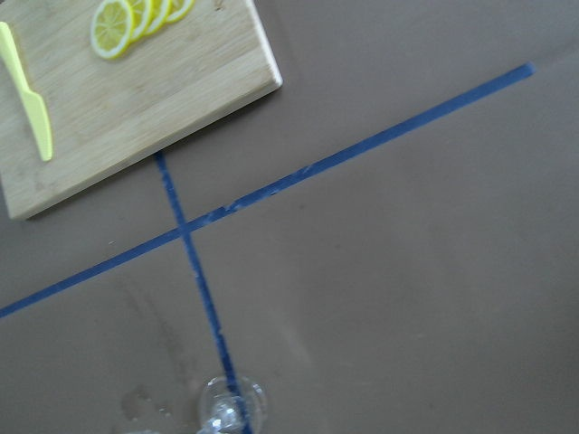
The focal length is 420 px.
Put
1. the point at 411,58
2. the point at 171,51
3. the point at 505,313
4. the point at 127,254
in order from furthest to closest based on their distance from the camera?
1. the point at 127,254
2. the point at 171,51
3. the point at 411,58
4. the point at 505,313

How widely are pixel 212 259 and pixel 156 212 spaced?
78 mm

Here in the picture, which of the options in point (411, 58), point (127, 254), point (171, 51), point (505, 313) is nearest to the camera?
point (505, 313)

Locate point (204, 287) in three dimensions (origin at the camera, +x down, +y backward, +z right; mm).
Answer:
(68, -398, -81)

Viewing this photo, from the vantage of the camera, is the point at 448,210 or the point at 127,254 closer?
the point at 448,210

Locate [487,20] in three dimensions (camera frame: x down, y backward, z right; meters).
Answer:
(-0.155, -0.330, 0.155)

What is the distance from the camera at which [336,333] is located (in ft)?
1.173

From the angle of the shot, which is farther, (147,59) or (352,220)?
(147,59)

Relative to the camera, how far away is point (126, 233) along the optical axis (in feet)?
1.402

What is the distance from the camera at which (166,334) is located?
0.408 metres

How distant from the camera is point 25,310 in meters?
0.465

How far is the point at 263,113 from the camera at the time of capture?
38.6 centimetres

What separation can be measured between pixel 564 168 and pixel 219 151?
28.7cm

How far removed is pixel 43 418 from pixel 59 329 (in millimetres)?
99

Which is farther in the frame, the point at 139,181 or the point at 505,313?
the point at 139,181

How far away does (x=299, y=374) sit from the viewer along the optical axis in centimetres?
36.6

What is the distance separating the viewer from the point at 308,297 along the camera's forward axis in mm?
366

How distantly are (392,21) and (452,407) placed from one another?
31.9 cm

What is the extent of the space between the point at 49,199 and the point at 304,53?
11.92 inches

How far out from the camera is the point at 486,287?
1.061 feet

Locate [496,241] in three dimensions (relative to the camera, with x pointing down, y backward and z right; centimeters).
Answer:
(2.0, -32.2, 15.8)

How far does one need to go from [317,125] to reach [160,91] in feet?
0.514

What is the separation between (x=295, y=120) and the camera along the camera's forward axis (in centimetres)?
37.6
